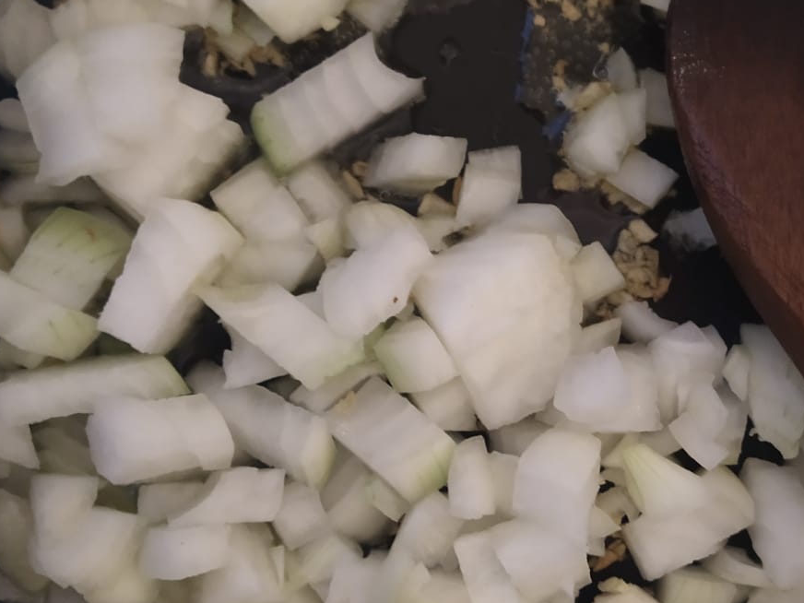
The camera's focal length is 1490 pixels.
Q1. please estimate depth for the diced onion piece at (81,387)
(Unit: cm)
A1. approx. 29.2 centimetres

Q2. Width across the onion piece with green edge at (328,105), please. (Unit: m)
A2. approx. 0.016 metres

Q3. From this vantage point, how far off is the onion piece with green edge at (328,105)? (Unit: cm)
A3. approx. 30.6 centimetres

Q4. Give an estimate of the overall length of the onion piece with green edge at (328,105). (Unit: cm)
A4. approx. 3.6 centimetres

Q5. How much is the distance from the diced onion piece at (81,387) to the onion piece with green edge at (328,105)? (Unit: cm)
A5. approx. 7.5 centimetres

